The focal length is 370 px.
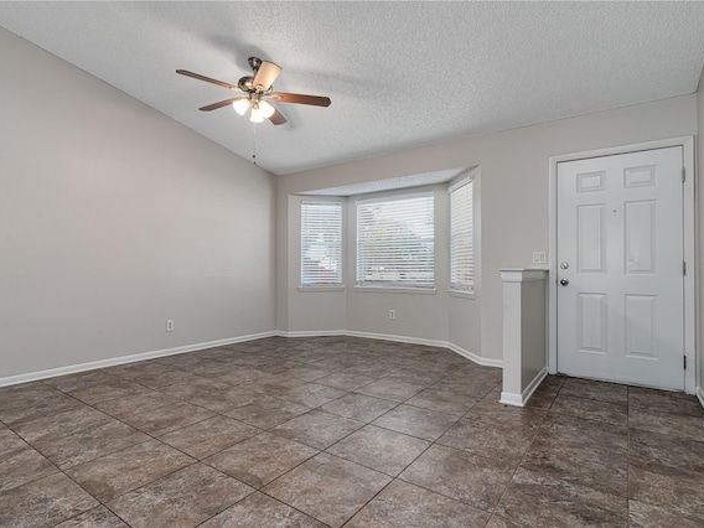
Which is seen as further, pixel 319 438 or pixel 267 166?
pixel 267 166

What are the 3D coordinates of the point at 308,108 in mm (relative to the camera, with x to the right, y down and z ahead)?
(-474, -1677, 3947)

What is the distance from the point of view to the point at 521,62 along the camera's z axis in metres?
2.90

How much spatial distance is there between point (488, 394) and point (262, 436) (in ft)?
6.15

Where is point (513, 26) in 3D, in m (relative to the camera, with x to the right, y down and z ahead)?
(1.14, -1.67, 2.58)

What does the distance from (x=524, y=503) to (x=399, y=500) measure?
554mm

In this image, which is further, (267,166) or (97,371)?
(267,166)

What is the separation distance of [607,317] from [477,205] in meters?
1.67

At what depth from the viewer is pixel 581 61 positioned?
2.82m

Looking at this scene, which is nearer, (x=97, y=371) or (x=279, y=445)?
(x=279, y=445)

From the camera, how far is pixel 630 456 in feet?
6.68

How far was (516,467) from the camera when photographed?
75.7 inches

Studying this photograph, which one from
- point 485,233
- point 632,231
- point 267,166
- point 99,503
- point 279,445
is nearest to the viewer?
point 99,503

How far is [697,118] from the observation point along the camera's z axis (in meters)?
3.04

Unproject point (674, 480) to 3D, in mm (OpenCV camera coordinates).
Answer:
(1595, 1068, 1802)

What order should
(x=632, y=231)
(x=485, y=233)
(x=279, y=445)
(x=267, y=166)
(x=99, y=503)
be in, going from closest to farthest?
(x=99, y=503)
(x=279, y=445)
(x=632, y=231)
(x=485, y=233)
(x=267, y=166)

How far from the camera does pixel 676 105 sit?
3121 millimetres

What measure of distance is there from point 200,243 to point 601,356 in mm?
4754

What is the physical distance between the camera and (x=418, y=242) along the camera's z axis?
17.3 feet

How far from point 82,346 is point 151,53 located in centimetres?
302

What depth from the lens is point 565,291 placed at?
3.59m

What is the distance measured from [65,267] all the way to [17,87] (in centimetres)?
172

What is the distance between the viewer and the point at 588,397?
2997 mm
